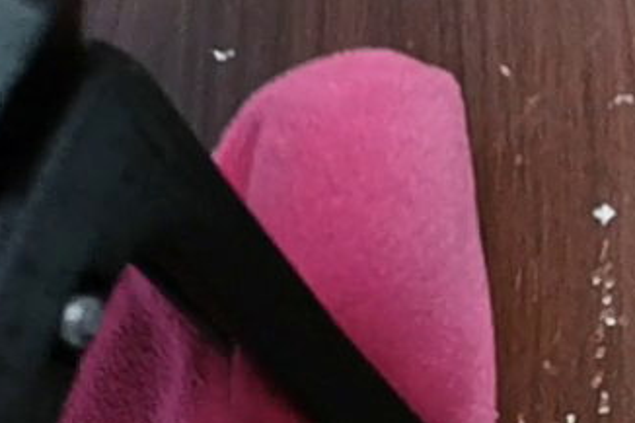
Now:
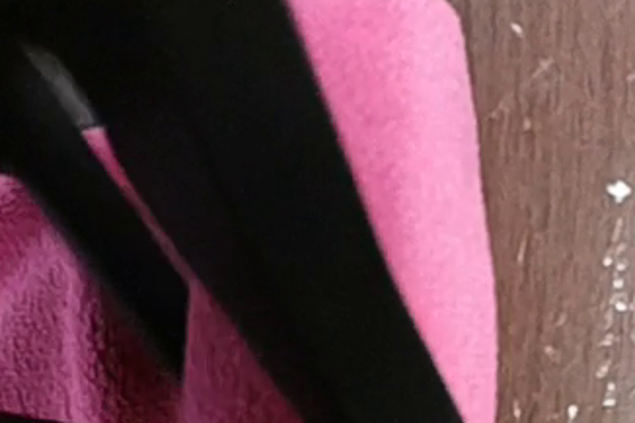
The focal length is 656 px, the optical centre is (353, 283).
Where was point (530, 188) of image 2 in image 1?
[524, 218]
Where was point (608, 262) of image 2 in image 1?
[597, 281]
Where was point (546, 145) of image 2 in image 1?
[536, 177]
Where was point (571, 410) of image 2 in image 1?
[570, 418]
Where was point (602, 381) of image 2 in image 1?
[597, 390]
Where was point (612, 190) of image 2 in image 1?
[598, 213]
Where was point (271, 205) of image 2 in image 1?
moved
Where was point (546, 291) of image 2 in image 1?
[542, 311]
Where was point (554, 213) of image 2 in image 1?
[545, 240]
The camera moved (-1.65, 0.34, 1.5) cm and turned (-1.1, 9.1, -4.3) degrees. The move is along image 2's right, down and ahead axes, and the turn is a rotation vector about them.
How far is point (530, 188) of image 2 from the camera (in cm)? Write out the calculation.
In image 1: (524, 218)
Lens distortion: small
With the camera's turn undone = (524, 218) rotated by (1.1, -9.1, 4.3) degrees = (421, 216)
Shift in x = 421 - 530 = -109 px
Pixels from centre = 421 - 353 = 68 px
Depth = (focal length * move right - pixels from centre * move ahead) / shift = (656 * (-1.65) - 68 * 1.5) / (-109) = (-1082.4 - 102) / (-109) = -1184.4 / (-109) = 10.9 cm
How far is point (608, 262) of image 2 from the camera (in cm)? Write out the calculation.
In image 1: (597, 281)
Lens distortion: too large to triangulate
Estimated depth ~ 10.2 cm
